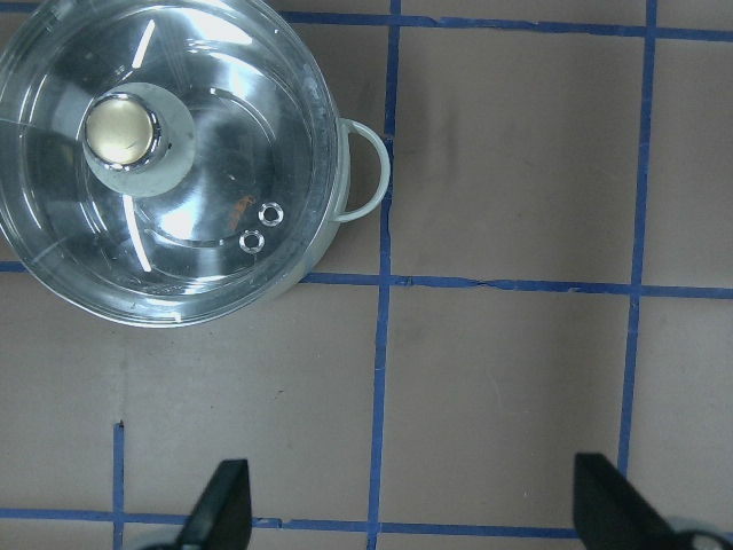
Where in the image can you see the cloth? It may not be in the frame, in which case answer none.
none

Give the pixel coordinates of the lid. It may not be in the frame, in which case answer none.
(206, 228)

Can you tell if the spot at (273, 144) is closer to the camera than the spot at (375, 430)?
yes

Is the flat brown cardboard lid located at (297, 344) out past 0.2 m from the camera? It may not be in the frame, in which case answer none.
none

